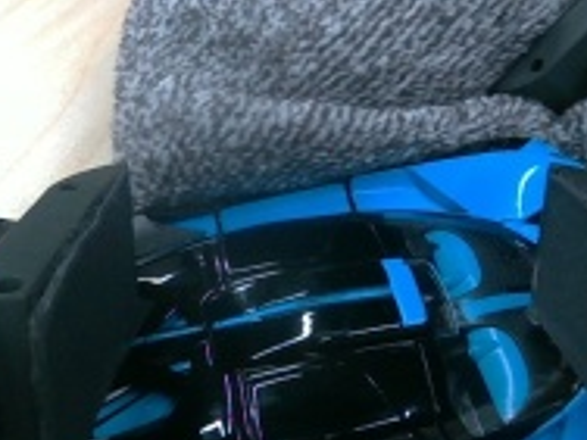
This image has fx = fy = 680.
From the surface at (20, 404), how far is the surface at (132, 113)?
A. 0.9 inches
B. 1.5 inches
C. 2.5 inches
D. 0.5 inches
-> C
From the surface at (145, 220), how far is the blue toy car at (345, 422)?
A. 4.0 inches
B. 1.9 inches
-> B
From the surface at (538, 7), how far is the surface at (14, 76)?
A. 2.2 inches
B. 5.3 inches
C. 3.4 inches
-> B
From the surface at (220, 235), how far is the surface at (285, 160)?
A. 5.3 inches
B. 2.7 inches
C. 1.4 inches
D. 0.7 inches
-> D
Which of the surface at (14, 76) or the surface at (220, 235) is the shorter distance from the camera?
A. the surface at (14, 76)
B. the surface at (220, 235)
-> B
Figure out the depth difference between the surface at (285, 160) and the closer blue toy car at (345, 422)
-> 1.0 inches
